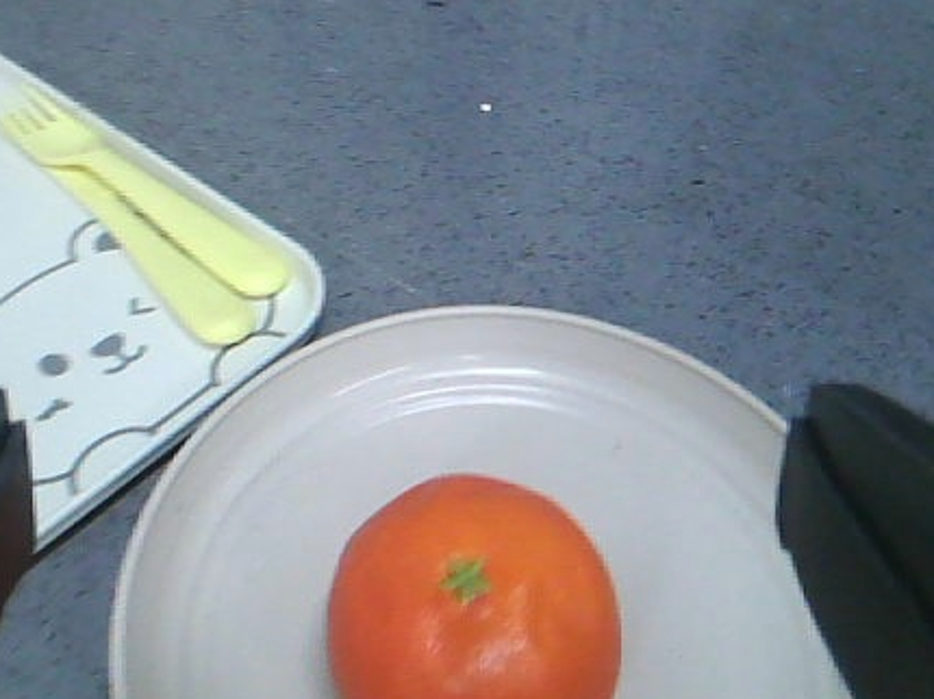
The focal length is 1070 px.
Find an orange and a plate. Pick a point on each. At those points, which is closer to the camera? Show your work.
Orange: at (474, 621), depth ~ 23.2 cm
Plate: at (574, 409), depth ~ 33.4 cm
Comparison: 23.2 < 33.4
Closer to the camera: orange
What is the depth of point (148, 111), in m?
0.451
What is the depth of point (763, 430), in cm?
31.9
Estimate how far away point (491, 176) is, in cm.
42.9
